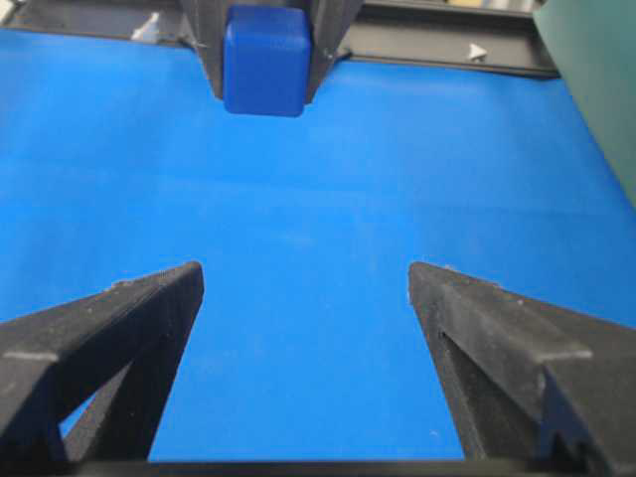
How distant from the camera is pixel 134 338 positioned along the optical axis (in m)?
0.11

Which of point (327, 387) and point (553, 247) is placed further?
point (553, 247)

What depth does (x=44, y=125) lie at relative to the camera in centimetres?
60.4

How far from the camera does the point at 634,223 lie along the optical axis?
59.8 cm

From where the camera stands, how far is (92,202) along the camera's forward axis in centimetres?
54.5

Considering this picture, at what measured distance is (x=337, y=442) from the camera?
1.355ft

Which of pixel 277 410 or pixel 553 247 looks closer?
pixel 277 410

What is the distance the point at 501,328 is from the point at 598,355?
0.65 inches

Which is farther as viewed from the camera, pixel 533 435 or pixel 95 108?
pixel 95 108

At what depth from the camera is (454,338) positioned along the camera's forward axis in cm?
12.6

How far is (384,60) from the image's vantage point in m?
0.74

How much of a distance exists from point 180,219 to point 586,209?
37.4 centimetres

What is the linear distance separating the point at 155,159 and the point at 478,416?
51.3cm

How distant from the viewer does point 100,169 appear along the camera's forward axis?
57.3cm

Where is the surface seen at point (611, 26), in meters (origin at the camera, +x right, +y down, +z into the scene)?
(0.311, -0.230, 0.671)

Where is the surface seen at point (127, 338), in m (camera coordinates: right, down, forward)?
(-0.031, 0.015, 0.109)

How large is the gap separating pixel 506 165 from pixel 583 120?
0.14m

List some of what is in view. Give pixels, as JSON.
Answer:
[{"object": "block", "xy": [265, 60]}]
